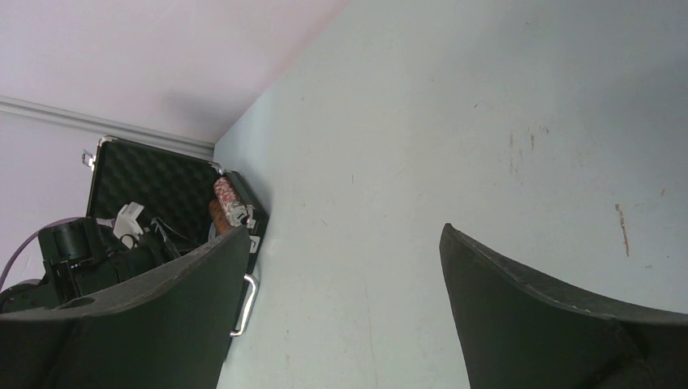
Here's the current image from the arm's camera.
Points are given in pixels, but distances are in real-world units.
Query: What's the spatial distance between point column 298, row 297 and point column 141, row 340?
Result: 14.5 inches
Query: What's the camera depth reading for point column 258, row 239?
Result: 21.0 inches
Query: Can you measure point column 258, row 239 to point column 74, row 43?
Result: 17.1 inches
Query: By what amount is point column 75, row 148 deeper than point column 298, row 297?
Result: 14.8 inches
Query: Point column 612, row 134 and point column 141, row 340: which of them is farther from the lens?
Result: Point column 612, row 134
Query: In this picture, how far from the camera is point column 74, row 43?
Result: 21.8 inches
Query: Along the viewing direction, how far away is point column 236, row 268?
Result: 5.2 inches
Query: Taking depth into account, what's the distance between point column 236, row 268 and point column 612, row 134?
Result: 7.6 inches
